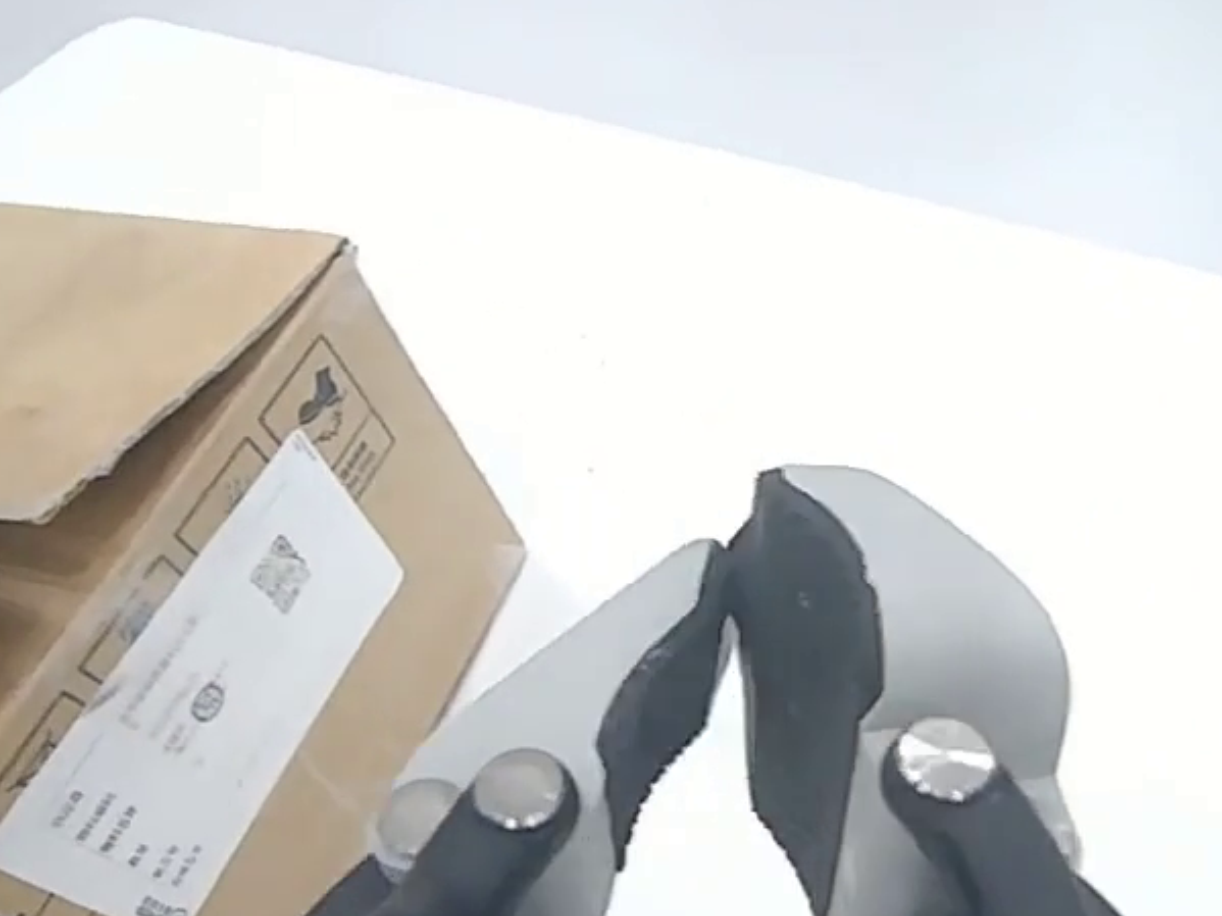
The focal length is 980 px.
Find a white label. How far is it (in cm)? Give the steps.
Position in the image: (154, 788)
Edge pixels: (72, 900), (360, 512)
Span in pixels = √((360 − 72)² + (900 − 512)²) = 483 px
True span ≈ 12.8 cm
Distance = focal length × true span / span in pixels = 980 × 12.8 / 483 = 26.0 cm
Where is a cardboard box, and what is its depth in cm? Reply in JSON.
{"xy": [62, 580], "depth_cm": 22.9}
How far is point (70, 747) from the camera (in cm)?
23.0
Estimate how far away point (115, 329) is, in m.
0.271
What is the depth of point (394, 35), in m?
1.922
